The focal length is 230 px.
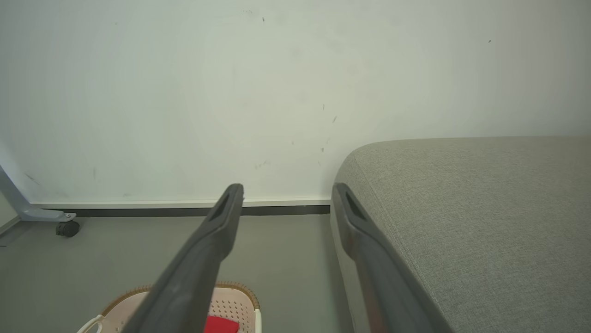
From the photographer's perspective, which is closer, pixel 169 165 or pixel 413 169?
pixel 413 169

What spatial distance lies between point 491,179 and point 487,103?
0.401 metres

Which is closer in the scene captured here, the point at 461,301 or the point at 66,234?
the point at 461,301

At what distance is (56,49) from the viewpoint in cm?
52.7

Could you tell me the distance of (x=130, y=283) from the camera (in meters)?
0.590

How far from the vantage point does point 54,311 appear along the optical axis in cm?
51.6

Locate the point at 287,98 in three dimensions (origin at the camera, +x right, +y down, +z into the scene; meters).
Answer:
(-0.024, -0.231, 0.595)

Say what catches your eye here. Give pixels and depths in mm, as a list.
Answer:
- basket (231, 303): 455 mm
- sofa (476, 213): 283 mm

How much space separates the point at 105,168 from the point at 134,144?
15.3 centimetres

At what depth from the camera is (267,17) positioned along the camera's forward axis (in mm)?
503

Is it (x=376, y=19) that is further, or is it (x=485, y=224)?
(x=376, y=19)

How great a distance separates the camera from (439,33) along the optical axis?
51.2 centimetres

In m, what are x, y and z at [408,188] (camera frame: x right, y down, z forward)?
(0.177, 0.006, 0.351)

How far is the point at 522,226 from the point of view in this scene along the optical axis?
253 mm

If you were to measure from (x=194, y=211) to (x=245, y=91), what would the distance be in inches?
18.11

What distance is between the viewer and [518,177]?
13.06 inches

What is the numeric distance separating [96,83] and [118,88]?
62 millimetres

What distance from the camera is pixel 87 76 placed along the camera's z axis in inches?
22.17
